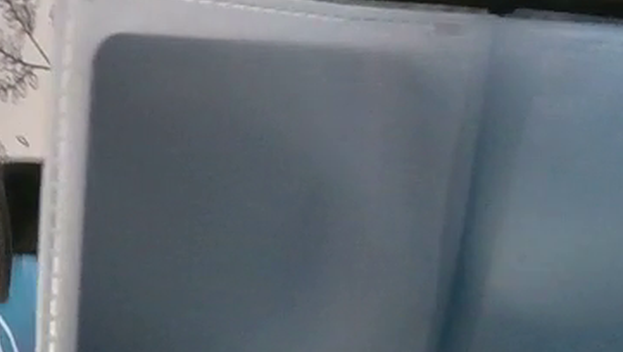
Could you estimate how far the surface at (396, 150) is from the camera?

9.5 centimetres or so.

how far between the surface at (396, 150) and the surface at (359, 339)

Approximately 2.5 centimetres.

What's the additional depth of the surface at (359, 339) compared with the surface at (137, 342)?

Estimated 2.6 centimetres.

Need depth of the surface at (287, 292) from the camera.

8.7 centimetres or so.

